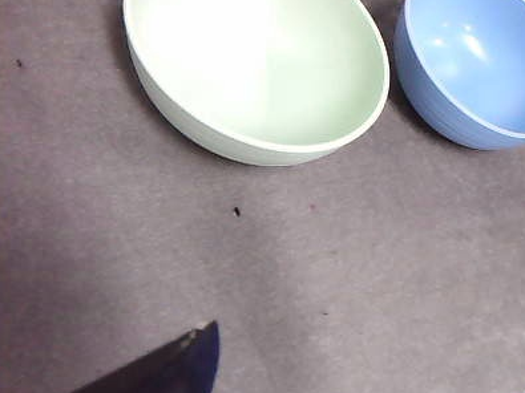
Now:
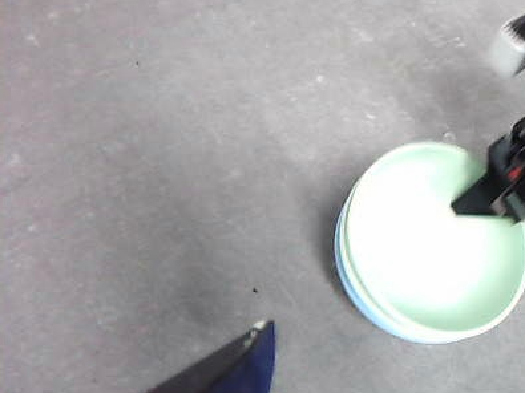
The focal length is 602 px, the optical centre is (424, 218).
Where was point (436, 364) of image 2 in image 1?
[464, 198]
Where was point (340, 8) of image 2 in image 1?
out of view
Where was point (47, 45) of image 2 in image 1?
out of view
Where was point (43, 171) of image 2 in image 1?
out of view
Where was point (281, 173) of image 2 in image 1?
out of view
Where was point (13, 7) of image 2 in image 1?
out of view
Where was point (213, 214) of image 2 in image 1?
out of view
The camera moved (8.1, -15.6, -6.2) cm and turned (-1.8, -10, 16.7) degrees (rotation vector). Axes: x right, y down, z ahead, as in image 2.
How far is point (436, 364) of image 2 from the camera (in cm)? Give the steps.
Match in image 1: (464, 198)
Lens distortion: small
Without the rotation = (464, 198) rotated by (1.8, 10, -16.7) degrees = (560, 152)
Shift in y = 152 − 364 = -212 px
Pixels from centre = 152 − 218 = -66 px
Depth = (focal length × move down − pixels from centre × move ahead) / shift = (602 × (-15.6) − (-66) × (-6.2)) / (-212) = (-9391.2 − 409.2) / (-212) = -9800.4 / (-212) = 46.2 cm
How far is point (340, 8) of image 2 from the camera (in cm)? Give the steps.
Match in image 1: out of view, so can't triangulate
Depth by eye ≈ 62.8 cm
